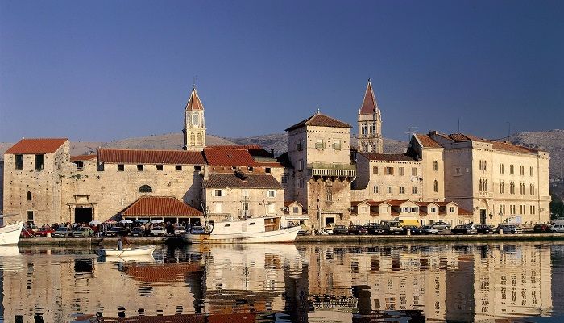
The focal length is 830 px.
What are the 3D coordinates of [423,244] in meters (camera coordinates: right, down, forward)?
(13.25, 7.74, 77.38)

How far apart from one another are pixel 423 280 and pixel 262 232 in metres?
39.8

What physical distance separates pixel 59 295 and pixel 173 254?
27.0 m

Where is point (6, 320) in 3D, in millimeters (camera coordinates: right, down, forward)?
(-8650, 4988, 25891)

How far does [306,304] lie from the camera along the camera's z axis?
1158 inches

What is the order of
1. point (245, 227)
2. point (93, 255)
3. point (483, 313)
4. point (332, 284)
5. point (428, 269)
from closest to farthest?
point (483, 313) < point (332, 284) < point (428, 269) < point (93, 255) < point (245, 227)

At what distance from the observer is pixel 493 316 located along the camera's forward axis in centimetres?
2692

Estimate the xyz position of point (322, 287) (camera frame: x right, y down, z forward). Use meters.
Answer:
(1.73, 5.34, 35.22)

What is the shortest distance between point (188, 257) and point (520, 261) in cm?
2160

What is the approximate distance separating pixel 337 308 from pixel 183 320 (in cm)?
591

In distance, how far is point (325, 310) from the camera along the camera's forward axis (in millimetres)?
28109

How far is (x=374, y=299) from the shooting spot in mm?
30547

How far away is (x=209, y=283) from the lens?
36344 mm

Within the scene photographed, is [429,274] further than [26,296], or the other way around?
[429,274]

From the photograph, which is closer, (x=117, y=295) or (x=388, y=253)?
(x=117, y=295)

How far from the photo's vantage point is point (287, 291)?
110 feet

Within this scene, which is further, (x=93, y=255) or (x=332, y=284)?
(x=93, y=255)

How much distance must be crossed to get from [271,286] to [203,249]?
31.7 meters

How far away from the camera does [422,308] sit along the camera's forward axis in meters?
28.5

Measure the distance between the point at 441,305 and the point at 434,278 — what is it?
9.50 m

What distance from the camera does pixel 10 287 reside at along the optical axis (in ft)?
114

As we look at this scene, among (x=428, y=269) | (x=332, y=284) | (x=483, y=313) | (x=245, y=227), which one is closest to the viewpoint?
(x=483, y=313)

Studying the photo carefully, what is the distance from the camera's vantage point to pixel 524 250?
67000mm
